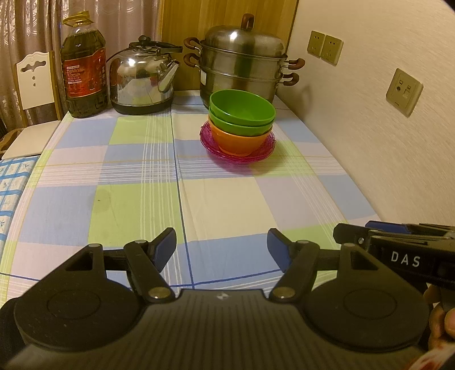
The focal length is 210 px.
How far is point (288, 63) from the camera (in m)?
0.588
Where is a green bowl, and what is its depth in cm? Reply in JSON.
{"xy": [233, 129], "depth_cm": 42.2}
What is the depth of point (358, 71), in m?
0.451
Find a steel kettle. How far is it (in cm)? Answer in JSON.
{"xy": [142, 70], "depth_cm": 55.3}
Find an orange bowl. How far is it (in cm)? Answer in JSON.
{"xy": [231, 144], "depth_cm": 45.5}
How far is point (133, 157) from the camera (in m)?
0.487
